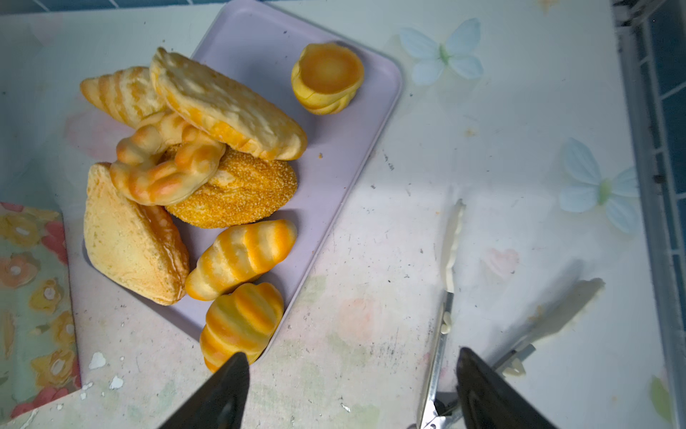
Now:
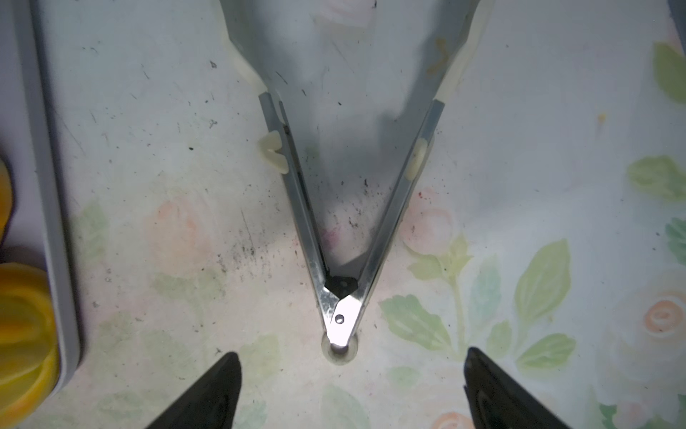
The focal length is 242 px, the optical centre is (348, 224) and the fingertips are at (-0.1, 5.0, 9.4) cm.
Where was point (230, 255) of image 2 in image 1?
[379, 347]
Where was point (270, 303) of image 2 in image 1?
[387, 387]
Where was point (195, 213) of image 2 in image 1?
[373, 313]
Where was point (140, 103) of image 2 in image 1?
[376, 246]
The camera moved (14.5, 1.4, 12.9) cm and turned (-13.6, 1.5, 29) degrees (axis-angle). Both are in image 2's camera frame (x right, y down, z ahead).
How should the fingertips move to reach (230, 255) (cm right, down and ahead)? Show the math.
In image 1: (379, 347)
Lens distortion: small
Corrected for the turn = (379, 347) rotated by (13.6, -1.5, -29) degrees = (408, 258)
Parallax in x = 408 − 230 = 178 px
Pixels from centre = 408 − 348 = 60 px
Depth = (focal length × move right − pixels from centre × move ahead) ÷ parallax = (242 × 14.5 − 60 × 12.9) ÷ 178 = (3509 − 774) ÷ 178 = 2735 ÷ 178 = 15.4 cm
Right of the camera = (x − centre x) × depth ÷ focal length = (230 − 348) × 15.4 ÷ 242 = -7.5 cm
Down from the camera = (y − centre y) × depth ÷ focal length = (255 − 224) × 15.4 ÷ 242 = 2.0 cm
Offset = (right, down, depth) − fingertips = (-7.5, 2.0, 15.4) − (-0.1, 5.0, 9.4) = (-7.4, -3.0, 6.0) cm
Between the fingers? no
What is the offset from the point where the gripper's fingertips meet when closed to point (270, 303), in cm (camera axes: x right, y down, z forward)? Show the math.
In image 1: (387, 387)
Lens distortion: small
Corrected for the turn = (387, 387) rotated by (13.6, -1.5, -29) degrees = (430, 283)
Parallax in x = 430 − 270 = 160 px
Pixels from centre = 430 − 348 = 82 px
Depth = (focal length × move right − pixels from centre × move ahead) ÷ parallax = (242 × 14.5 − 82 × 12.9) ÷ 160 = (3509 − 1057.8) ÷ 160 = 2451.2 ÷ 160 = 15.3 cm
Right of the camera ≈ -5.0 cm
Down from the camera ≈ 4.7 cm
Offset = (right, down, depth) − fingertips = (-5.0, 4.7, 15.3) − (-0.1, 5.0, 9.4) = (-4.9, -0.3, 5.9) cm
Between the fingers? no
